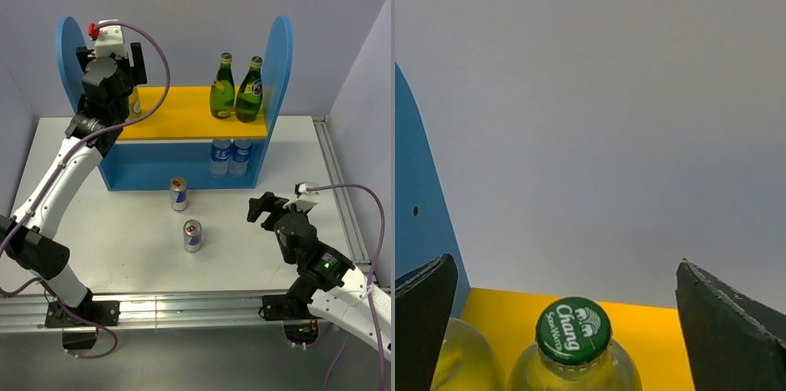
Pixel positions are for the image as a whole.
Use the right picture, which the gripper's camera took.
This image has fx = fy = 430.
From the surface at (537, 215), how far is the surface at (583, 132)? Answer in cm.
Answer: 8.7 centimeters
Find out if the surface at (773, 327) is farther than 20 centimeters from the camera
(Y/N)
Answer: N
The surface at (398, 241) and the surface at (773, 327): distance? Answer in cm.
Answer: 19.2 centimeters
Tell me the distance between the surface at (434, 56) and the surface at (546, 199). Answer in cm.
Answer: 12.7 centimeters
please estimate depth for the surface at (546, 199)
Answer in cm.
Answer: 33.2 centimeters
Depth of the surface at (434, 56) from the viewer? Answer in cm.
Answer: 27.6 centimeters
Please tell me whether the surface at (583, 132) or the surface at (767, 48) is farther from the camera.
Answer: the surface at (583, 132)
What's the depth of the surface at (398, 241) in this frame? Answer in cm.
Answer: 21.9 centimeters
